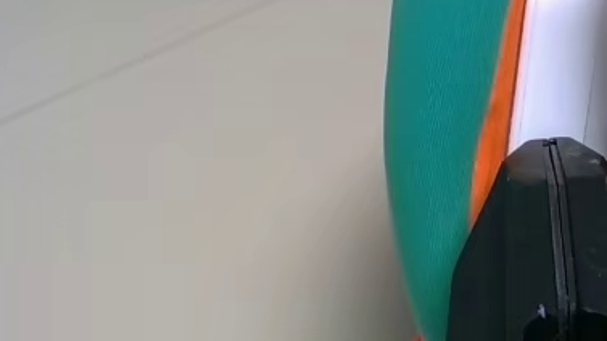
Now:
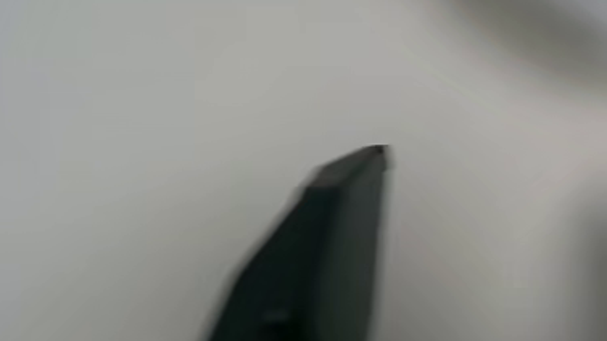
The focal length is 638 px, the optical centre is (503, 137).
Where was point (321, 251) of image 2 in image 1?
on the gripper
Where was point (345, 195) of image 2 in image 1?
on the gripper
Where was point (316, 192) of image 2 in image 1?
on the gripper
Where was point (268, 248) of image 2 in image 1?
on the gripper
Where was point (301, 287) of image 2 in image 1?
on the gripper
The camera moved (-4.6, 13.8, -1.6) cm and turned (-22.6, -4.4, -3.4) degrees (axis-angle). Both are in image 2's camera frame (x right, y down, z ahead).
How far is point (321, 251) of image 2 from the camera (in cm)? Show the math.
Match in image 1: it moves with the camera, so can't triangulate
Depth ≈ 9.1 cm
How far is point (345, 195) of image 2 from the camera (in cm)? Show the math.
Match in image 1: it moves with the camera, so can't triangulate
Depth ≈ 10.5 cm
